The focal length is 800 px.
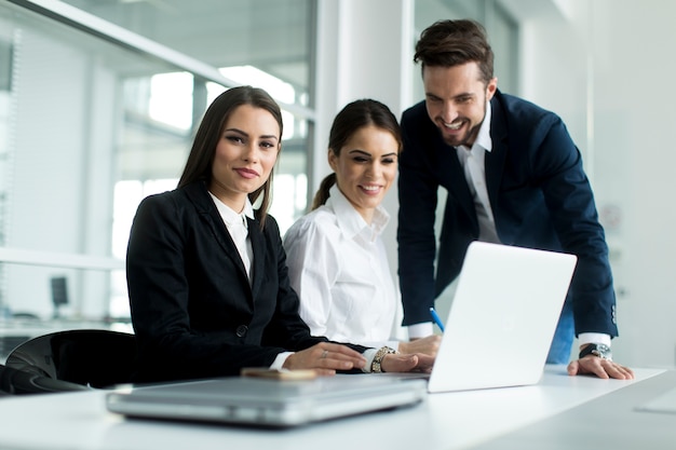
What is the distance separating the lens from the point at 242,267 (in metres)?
1.68

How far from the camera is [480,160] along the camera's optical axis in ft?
7.58

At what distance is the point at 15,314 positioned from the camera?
230 centimetres

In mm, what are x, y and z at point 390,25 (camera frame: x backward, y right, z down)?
(-3906, 257, -980)

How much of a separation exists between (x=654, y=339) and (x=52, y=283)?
3.51 m

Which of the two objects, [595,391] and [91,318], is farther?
[91,318]

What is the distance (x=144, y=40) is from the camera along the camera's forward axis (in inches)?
111

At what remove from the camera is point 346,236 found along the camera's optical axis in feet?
7.40

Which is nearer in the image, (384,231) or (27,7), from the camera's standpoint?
(27,7)

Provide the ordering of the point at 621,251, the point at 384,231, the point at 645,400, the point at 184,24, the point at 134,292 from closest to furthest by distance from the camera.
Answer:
1. the point at 645,400
2. the point at 134,292
3. the point at 184,24
4. the point at 384,231
5. the point at 621,251

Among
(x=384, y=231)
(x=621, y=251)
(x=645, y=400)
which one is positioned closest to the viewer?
(x=645, y=400)

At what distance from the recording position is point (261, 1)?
3.57 m

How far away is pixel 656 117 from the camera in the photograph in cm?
480

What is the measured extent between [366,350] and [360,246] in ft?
2.53

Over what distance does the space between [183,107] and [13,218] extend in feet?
3.19

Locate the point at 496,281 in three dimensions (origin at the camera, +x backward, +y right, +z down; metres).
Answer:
(-1.11, 0.22, 0.08)

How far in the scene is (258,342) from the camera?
5.78ft

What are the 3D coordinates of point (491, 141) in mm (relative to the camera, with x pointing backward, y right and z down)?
(-2244, 434, -234)

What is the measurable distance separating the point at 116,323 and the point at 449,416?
6.81ft

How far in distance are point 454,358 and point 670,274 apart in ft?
13.0

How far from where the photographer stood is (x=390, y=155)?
2.34m

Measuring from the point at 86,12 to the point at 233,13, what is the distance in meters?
0.87
